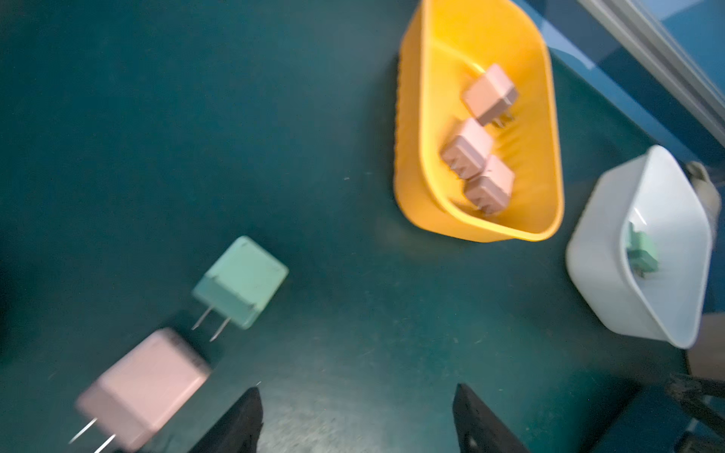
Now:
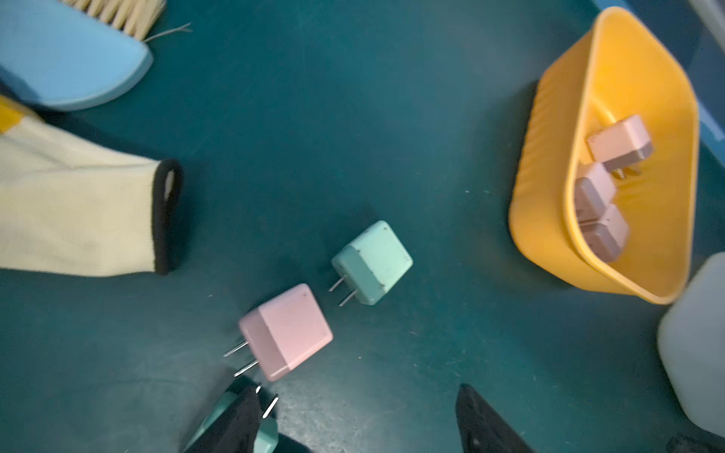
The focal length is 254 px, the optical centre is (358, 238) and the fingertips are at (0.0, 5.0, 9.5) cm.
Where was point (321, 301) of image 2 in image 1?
[193, 339]
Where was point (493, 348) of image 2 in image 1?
[407, 326]
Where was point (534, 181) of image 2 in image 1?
[404, 153]
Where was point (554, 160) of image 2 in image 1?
[411, 129]
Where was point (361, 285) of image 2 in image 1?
[228, 312]
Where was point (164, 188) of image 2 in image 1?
out of view
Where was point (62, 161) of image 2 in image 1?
out of view
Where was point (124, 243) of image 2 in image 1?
out of view
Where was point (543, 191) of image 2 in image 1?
[410, 163]
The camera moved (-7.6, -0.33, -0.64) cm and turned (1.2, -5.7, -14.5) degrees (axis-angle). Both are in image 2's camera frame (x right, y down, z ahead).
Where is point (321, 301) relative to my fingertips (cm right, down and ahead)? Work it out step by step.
In image 1: (193, 339)
Lens distortion: small
Without the rotation = (193, 339) rotated by (-1.2, 5.7, 14.5) degrees = (207, 300)
Disparity in x = 207 - 321 = -114 px
Pixels from centre = 207 - 358 = -151 px
Depth = (focal length * move right - pixels from centre * move ahead) / disparity = (254 * (-7.6) - (-151) * (-0.64)) / (-114) = (-1930.4 - 96.64) / (-114) = -2027.04 / (-114) = 17.8 cm
Right of the camera: about -2.6 cm
Down from the camera: about 4.1 cm
From the fingertips = (right, down, depth) - fingertips = (-2.6, 4.1, 17.8) - (0.0, 5.0, 9.5) = (-2.6, -0.9, 8.3) cm
Between the fingers? no
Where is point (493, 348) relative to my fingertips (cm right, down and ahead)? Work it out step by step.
In image 1: (407, 326)
Lens distortion: small
Without the rotation = (407, 326) rotated by (-1.2, 5.7, 14.5) degrees = (409, 347)
Disparity in x = 409 - 493 = -84 px
Pixels from centre = 409 - 358 = 51 px
Depth = (focal length * move right - pixels from centre * move ahead) / disparity = (254 * (-7.6) - 51 * (-0.64)) / (-84) = (-1930.4 - (-32.64)) / (-84) = -1897.76 / (-84) = 22.6 cm
Right of the camera: about 12.0 cm
Down from the camera: about 9.2 cm
From the fingertips = (right, down, depth) - fingertips = (12.0, 9.2, 22.6) - (0.0, 5.0, 9.5) = (12.0, 4.2, 13.1) cm
Between the fingers? no
